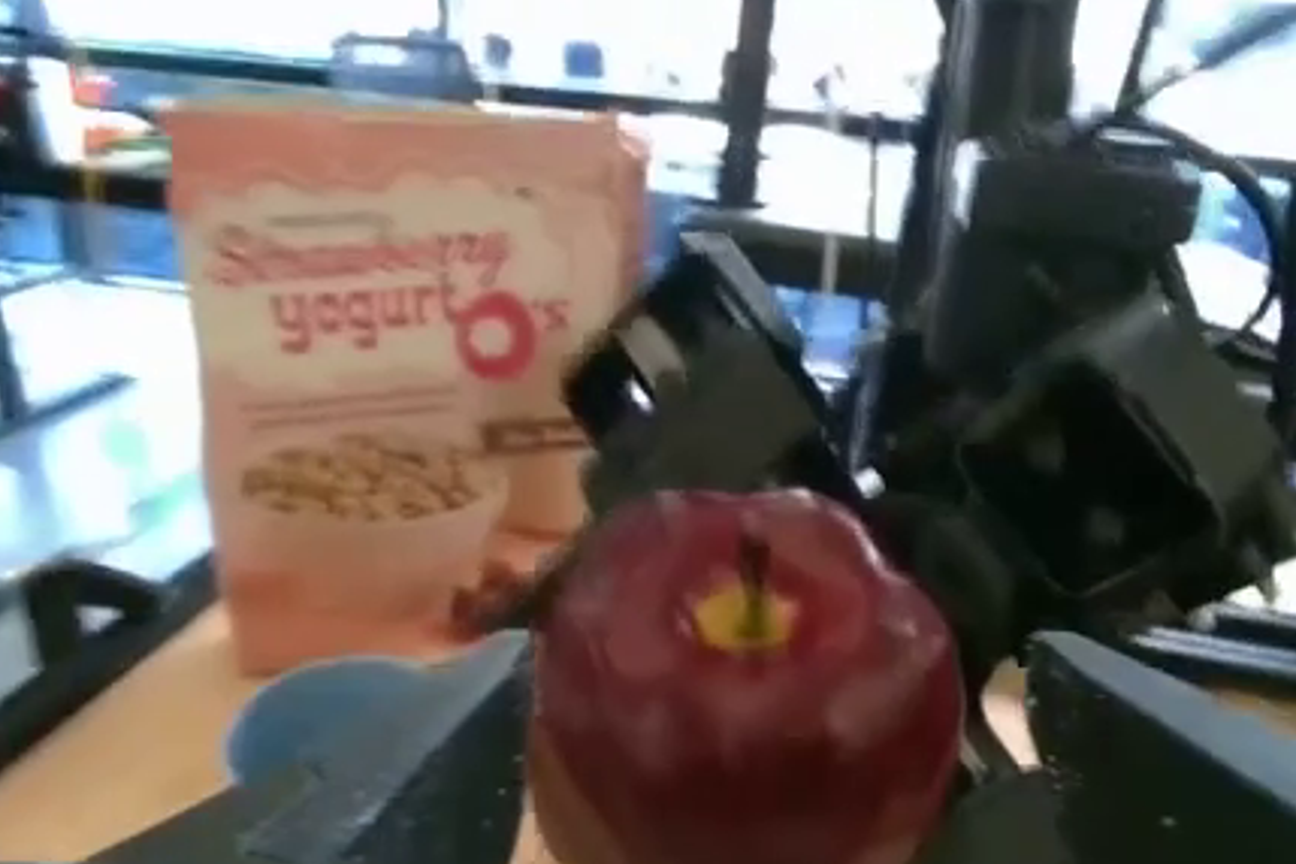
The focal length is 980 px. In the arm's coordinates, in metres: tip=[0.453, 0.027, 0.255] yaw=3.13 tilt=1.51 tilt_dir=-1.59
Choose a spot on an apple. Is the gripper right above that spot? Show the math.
Apple: pixel (741, 711)
Where the gripper would land: (755, 827)
Error right in the image ≈ -0.003 m
Error up in the image ≈ 0.009 m
Image right, in the arm's axes = (cos(yaw), sin(yaw)) = (cos(3.13), sin(3.13)) = (-1.000, 0.012)
Image up, in the arm's axes = (-sin(yaw), cos(yaw)) = (-0.012, -1.000)
Move = error right × image right + error up × image up = -0.003 × (-1.000, 0.012) + 0.009 × (-0.012, -1.000) = (0.003, -0.009) m
Target = tip + move = (0.453, 0.027) + (0.003, -0.009) = (0.456, 0.018) m
Distance to move = √(0.003² + (-0.009)²) = 0.009 m
Lined up (within 0.02 m)? 0.009 < 0.02, so yes
